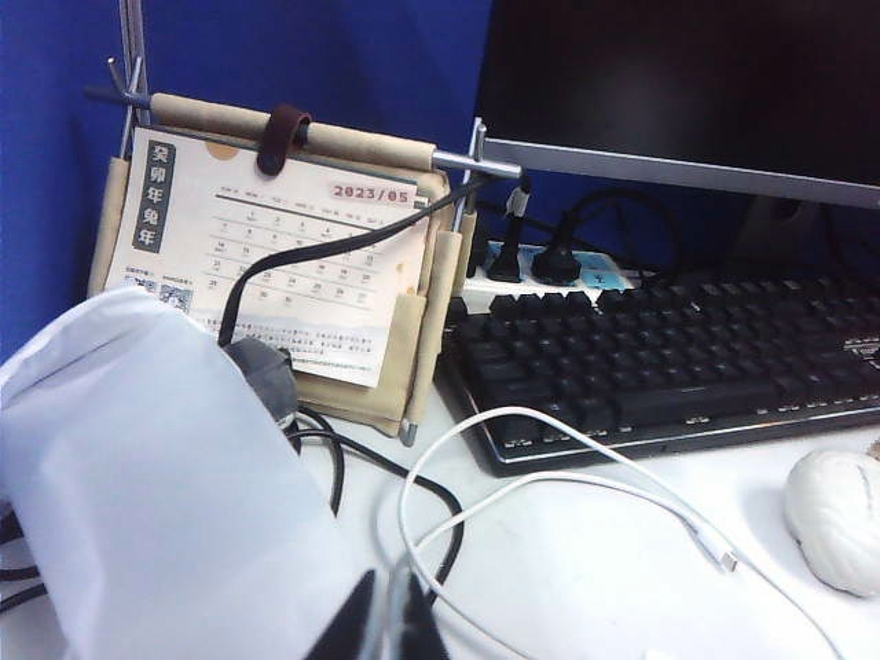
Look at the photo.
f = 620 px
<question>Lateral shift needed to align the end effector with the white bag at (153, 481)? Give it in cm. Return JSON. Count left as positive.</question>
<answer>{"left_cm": 10.4}</answer>
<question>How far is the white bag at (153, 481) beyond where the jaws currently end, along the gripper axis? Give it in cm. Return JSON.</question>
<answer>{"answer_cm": 11.4}</answer>
